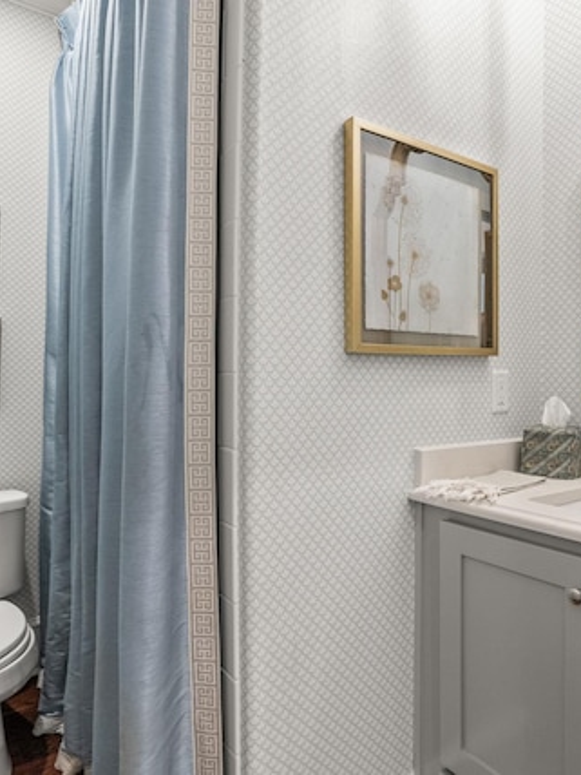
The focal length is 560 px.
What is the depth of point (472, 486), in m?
1.363
